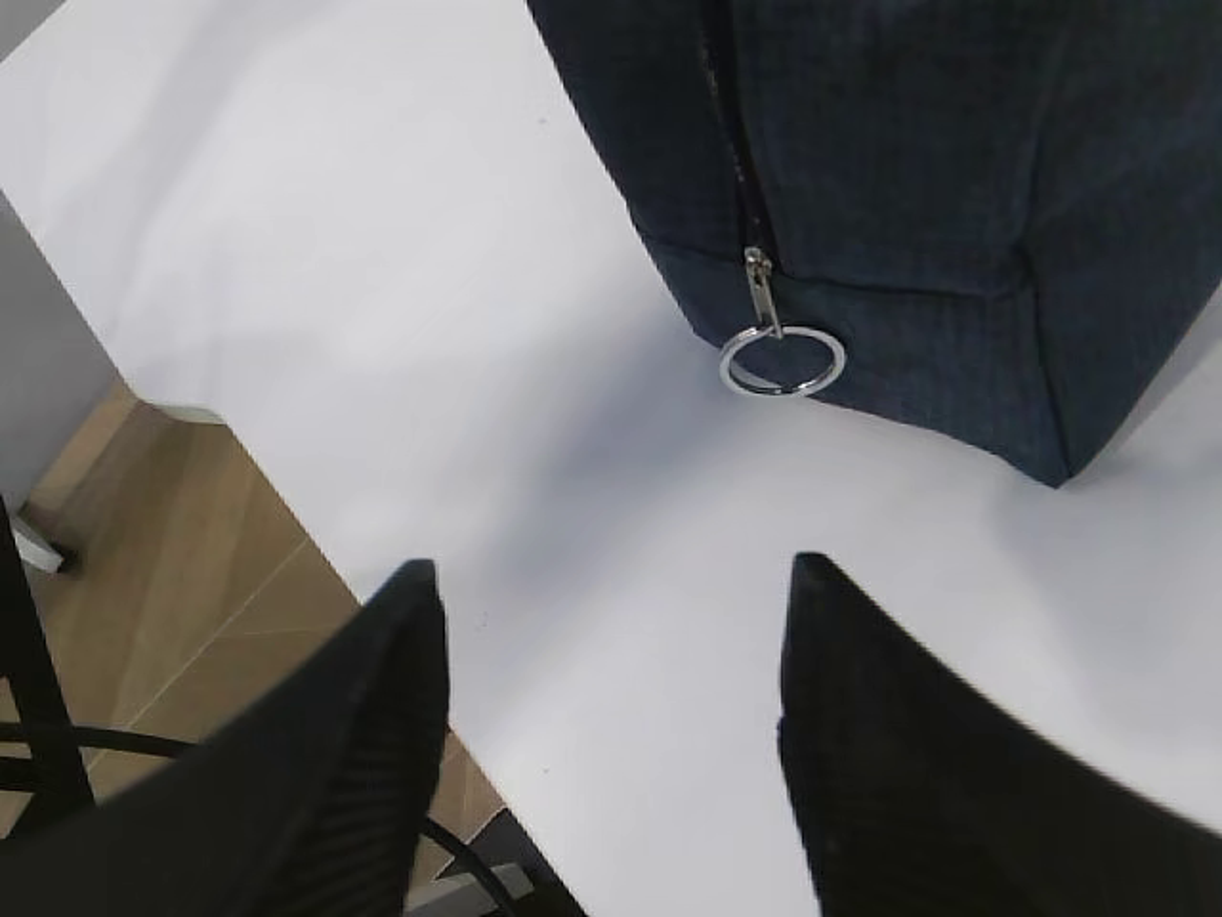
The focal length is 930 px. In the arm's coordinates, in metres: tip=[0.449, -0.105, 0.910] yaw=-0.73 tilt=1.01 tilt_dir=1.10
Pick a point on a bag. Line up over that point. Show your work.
Bag: at (936, 214)
Going straight down, the gripper lands at: (810, 790)
Error right in the image ≈ 0.053 m
Error up in the image ≈ 0.078 m
Image right, in the arm's axes = (cos(yaw), sin(yaw)) = (cos(-0.73), sin(-0.73)) = (0.745, -0.667)
Image up, in the arm's axes = (-sin(yaw), cos(yaw)) = (0.667, 0.745)
Move = error right × image right + error up × image up = 0.053 × (0.745, -0.667) + 0.078 × (0.667, 0.745) = (0.092, 0.023) m
Target = tip + move = (0.449, -0.105) + (0.092, 0.023) = (0.541, -0.082) m
Distance to move = √(0.092² + 0.023²) = 0.095 m
Lined up to begin with (within 0.02 m)? 0.095 ≥ 0.02, so no
